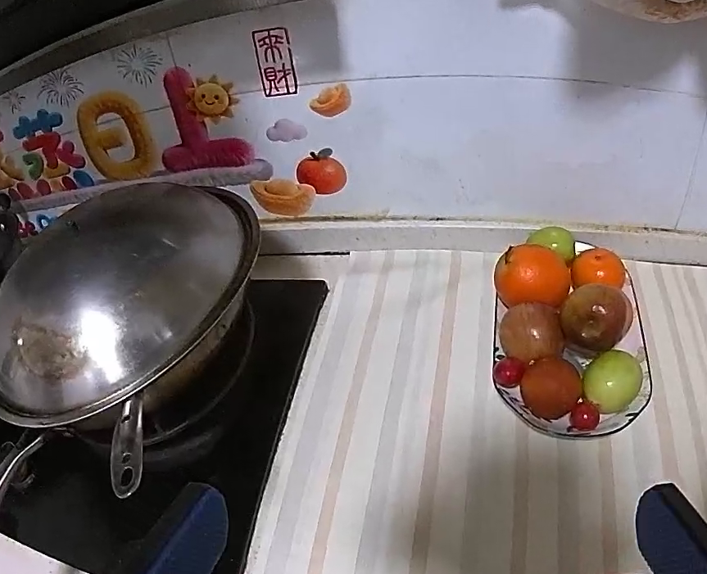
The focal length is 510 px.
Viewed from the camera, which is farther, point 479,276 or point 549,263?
point 479,276

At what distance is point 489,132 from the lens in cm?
52.0

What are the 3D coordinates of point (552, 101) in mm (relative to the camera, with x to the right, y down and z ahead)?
(202, -201, 476)

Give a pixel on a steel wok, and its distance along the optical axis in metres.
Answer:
[119,309], 0.382 metres

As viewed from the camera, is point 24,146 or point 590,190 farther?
point 24,146

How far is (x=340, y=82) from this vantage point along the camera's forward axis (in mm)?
514

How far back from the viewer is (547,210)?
572 mm

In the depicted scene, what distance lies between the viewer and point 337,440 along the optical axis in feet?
1.508

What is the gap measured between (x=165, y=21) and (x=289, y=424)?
1.336ft

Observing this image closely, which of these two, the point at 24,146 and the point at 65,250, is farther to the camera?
the point at 24,146

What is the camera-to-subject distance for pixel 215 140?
23.39 inches

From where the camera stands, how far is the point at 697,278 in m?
0.532

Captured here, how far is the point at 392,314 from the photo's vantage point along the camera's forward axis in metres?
0.569

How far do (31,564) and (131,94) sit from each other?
553 millimetres

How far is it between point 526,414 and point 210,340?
11.07 inches

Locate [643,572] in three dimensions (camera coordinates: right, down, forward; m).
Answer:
(0.230, 0.230, 0.307)

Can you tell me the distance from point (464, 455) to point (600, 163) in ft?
1.172

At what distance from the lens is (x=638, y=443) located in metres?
0.395

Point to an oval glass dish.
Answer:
[641, 404]
